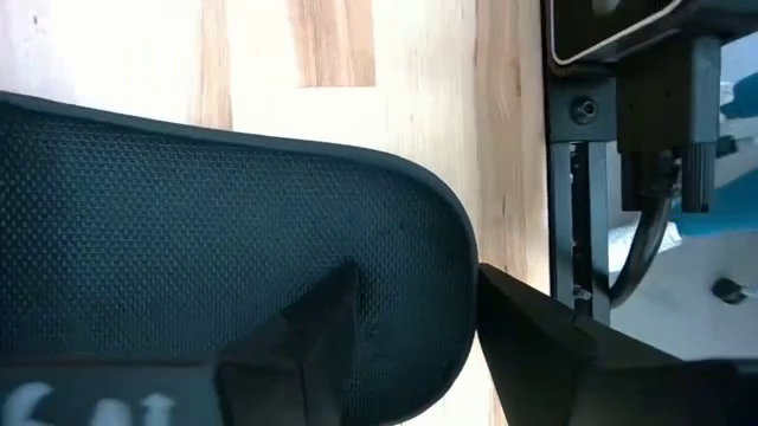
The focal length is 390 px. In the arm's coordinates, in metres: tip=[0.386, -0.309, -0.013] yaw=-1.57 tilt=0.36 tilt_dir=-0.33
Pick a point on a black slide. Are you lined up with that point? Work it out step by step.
Black slide: pixel (178, 225)
Spot straight below the gripper: (417, 283)
Offset right in the image ≈ -0.062 m
Offset up in the image ≈ 0.017 m
Image right, in the arm's axes = (cos(yaw), sin(yaw)) = (cos(-1.57), sin(-1.57)) = (0.001, -1.000)
Image up, in the arm's axes = (-sin(yaw), cos(yaw)) = (1.000, 0.001)
Move = offset right × image right + offset up × image up = -0.062 × (0.001, -1.000) + 0.017 × (1.000, 0.001) = (0.017, 0.062) m
Target = tip + move = (0.386, -0.309) + (0.017, 0.062) = (0.403, -0.247) m
Distance to move = √(0.017² + 0.062²) = 0.064 m
Lined up (within 0.02 m)? 0.064 ≥ 0.02, so no
